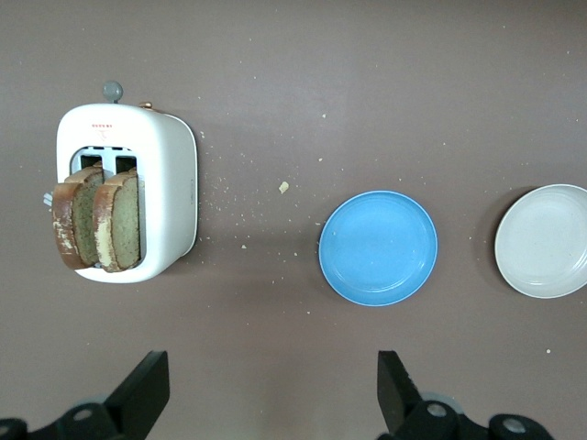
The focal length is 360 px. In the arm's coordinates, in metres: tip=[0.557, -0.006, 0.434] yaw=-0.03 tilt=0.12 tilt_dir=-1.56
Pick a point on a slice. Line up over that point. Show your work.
Slice: at (71, 206)
Spot straight below the gripper: (289, 207)
Error right in the image ≈ -0.221 m
Error up in the image ≈ 0.041 m
Image right, in the arm's axes = (cos(yaw), sin(yaw)) = (cos(-0.03), sin(-0.03)) = (1.000, -0.030)
Image up, in the arm's axes = (-sin(yaw), cos(yaw)) = (0.030, 1.000)
Move = error right × image right + error up × image up = -0.221 × (1.000, -0.030) + 0.041 × (0.030, 1.000) = (-0.220, 0.048) m
Goal = tip + move = (0.557, -0.006) + (-0.220, 0.048) = (0.337, 0.042) m
Distance to move = √((-0.220)² + 0.048²) = 0.225 m
Lined up already (within 0.02 m)? 0.225 ≥ 0.02, so no
